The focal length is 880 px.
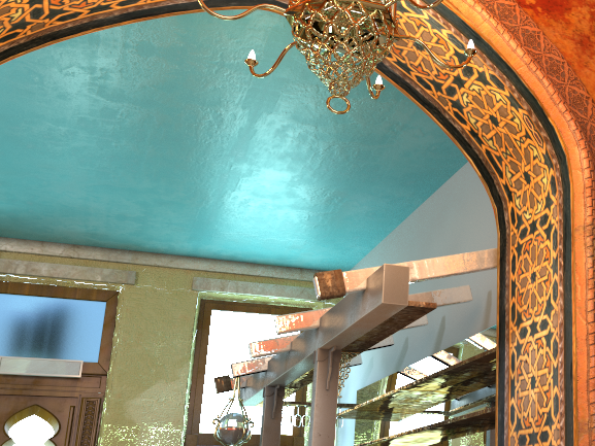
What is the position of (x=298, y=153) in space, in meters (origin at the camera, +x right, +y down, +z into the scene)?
(0.02, -0.66, 8.81)

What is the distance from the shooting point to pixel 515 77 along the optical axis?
17.5 feet

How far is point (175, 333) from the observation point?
40.1 feet

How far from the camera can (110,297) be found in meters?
12.3

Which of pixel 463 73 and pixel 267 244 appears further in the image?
pixel 267 244

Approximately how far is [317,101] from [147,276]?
538 centimetres

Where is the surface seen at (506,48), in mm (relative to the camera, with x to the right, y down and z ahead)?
(1226, -1059, 5223)

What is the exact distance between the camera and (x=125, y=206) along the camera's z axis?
10668 mm

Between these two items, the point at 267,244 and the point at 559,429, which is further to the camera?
the point at 267,244

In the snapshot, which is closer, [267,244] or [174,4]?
[174,4]

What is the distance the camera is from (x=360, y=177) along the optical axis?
9278 mm

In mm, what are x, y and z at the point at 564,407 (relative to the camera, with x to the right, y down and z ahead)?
(1523, 1065, 4835)

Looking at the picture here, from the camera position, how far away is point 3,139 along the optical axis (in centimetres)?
906

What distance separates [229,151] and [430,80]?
3278 mm

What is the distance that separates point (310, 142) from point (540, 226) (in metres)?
3.44

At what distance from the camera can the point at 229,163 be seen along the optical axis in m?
9.18

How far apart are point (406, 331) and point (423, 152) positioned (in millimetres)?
2270

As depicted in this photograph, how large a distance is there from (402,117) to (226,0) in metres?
2.26

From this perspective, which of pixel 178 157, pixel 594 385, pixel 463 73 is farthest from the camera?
pixel 178 157

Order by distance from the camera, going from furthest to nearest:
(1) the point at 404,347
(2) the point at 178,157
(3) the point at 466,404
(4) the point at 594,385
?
1. (1) the point at 404,347
2. (2) the point at 178,157
3. (3) the point at 466,404
4. (4) the point at 594,385

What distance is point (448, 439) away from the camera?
26.1 ft

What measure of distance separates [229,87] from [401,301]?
2847 millimetres

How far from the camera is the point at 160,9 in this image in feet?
19.7
